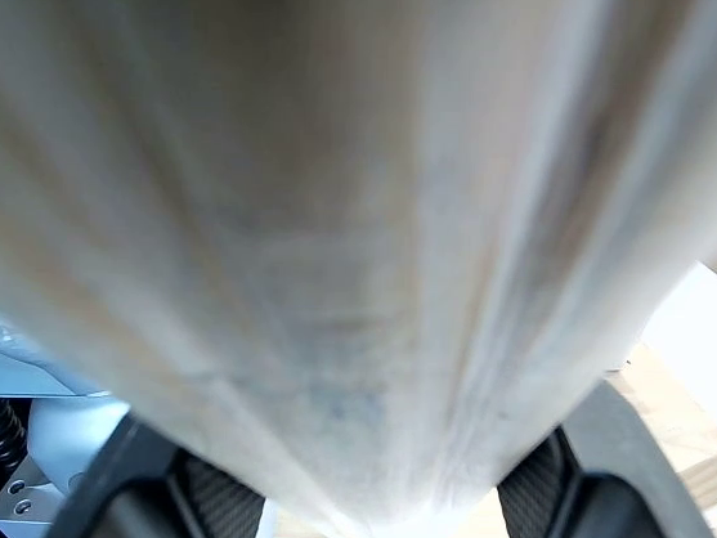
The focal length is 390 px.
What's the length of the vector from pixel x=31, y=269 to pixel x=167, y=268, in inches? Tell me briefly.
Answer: The vector from pixel x=31, y=269 to pixel x=167, y=268 has a length of 0.6 in.
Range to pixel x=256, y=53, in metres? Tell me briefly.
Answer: Seen from the camera, pixel x=256, y=53 lies at a depth of 0.039 m.
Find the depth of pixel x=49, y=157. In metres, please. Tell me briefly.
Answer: The camera sees pixel x=49, y=157 at a depth of 0.044 m.
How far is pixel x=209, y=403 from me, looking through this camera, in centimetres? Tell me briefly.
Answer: Pixel x=209, y=403 appears at a camera distance of 6.1 cm.
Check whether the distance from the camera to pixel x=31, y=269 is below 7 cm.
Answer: Yes.
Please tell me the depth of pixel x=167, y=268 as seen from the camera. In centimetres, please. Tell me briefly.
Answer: Pixel x=167, y=268 appears at a camera distance of 5.3 cm.
